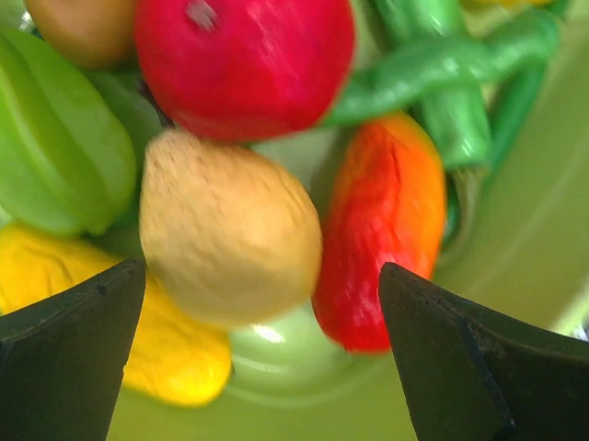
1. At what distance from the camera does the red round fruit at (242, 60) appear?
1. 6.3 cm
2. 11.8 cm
2. 11.8 cm
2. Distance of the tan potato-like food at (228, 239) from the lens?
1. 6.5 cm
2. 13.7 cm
2. 13.7 cm
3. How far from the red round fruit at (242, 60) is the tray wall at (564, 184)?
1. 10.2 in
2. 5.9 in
2. 5.9 in
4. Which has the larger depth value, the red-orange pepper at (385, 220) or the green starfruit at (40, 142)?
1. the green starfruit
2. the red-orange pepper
2. the red-orange pepper
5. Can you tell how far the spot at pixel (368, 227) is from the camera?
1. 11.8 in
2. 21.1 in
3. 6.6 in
3. 6.6 in
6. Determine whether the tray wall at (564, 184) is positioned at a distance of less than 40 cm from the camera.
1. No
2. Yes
2. Yes
